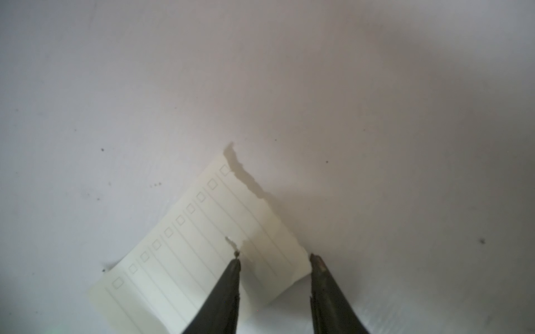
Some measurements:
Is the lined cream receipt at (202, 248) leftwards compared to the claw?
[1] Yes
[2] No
1
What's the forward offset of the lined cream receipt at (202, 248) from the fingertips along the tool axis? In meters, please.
0.009 m
